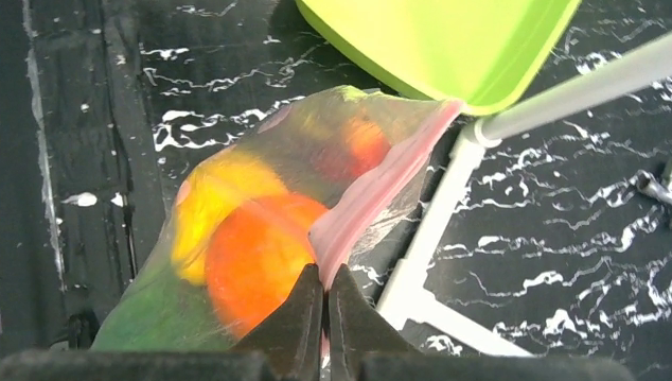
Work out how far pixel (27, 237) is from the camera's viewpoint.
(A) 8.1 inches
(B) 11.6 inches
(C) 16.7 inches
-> C
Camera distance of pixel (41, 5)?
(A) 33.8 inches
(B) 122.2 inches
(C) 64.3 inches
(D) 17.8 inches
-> D
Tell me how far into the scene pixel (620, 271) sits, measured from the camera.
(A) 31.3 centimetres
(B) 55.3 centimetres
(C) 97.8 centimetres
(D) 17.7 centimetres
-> B
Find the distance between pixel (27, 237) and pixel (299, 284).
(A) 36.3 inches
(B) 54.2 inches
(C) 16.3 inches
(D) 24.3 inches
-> C
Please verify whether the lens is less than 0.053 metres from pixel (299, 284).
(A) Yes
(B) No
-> B
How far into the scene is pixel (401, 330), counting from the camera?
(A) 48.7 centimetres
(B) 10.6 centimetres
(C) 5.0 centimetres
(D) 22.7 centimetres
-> A
